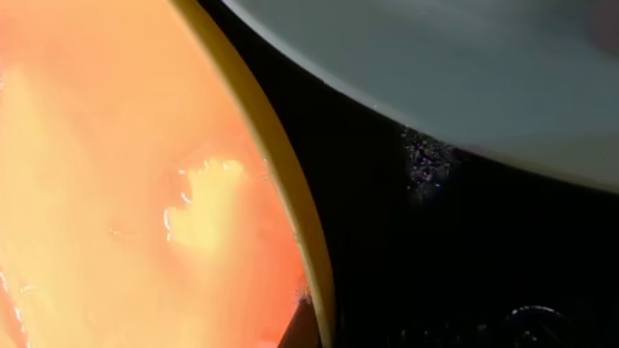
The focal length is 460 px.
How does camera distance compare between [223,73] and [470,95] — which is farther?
[223,73]

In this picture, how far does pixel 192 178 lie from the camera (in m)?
0.107

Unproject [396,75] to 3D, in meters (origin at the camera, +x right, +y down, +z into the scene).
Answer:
(0.014, -0.016, 0.075)

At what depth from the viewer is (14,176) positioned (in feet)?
0.484

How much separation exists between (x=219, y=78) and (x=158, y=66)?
0.020m

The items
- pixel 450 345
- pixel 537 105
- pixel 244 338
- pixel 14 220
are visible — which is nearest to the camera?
pixel 537 105

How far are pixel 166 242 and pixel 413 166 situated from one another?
0.224 feet

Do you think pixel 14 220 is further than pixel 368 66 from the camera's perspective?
Yes

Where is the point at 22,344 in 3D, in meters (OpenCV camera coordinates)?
(-0.104, 0.062, 0.169)

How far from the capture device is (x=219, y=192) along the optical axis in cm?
10.4

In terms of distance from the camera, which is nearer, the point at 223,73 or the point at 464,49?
the point at 464,49

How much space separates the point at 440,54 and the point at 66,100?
10.1 centimetres

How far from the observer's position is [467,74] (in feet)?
0.233

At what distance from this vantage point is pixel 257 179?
0.319 feet

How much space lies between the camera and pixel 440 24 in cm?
7.2

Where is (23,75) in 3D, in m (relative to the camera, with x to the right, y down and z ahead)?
(-0.082, -0.028, 0.132)

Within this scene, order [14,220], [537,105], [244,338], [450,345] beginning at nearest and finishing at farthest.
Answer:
1. [537,105]
2. [450,345]
3. [244,338]
4. [14,220]

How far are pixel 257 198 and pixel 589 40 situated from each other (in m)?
0.066

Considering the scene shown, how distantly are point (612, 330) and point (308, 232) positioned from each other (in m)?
0.053

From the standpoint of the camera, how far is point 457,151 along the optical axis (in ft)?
0.255

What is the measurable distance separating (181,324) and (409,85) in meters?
0.089

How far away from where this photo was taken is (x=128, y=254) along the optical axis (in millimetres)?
129

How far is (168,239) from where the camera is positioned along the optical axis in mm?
118
